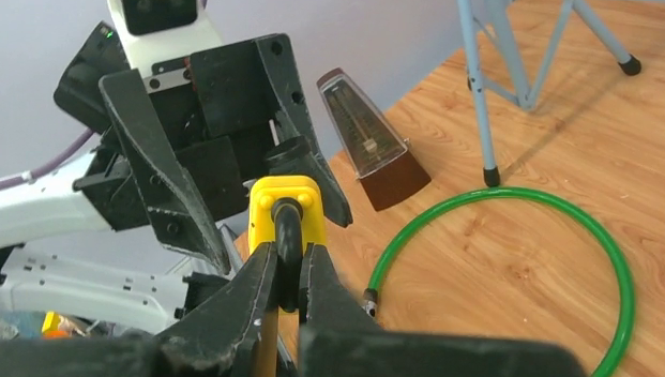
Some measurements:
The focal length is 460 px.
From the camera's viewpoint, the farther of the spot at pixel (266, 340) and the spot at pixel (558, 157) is the spot at pixel (558, 157).
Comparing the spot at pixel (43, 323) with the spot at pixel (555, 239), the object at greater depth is the spot at pixel (43, 323).
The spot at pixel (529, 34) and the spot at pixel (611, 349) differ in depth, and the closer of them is the spot at pixel (611, 349).
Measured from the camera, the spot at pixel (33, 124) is 65 cm away.
